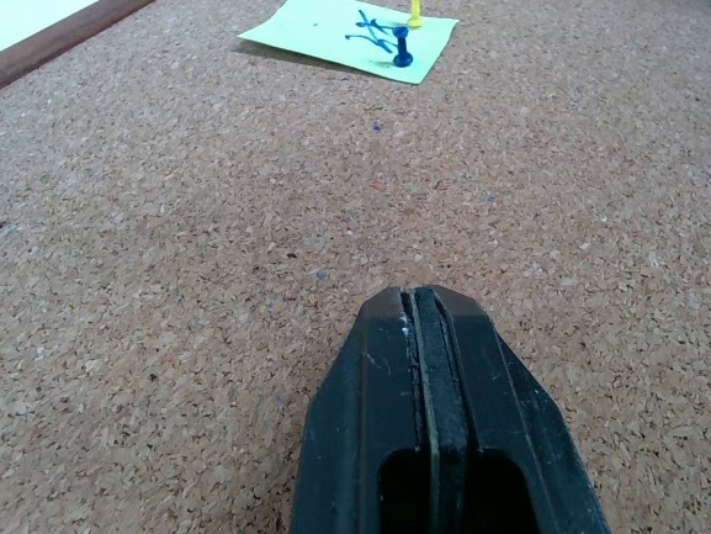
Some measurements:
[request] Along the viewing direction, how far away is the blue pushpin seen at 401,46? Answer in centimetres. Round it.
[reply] Approx. 18 cm
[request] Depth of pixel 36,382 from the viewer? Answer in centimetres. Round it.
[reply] Approx. 10 cm
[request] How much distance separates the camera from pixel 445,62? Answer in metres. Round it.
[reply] Approx. 0.18 m
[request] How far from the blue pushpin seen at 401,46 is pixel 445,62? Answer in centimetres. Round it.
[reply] Approx. 2 cm
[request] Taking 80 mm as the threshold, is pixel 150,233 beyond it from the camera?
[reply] Yes
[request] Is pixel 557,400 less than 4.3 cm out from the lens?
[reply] No
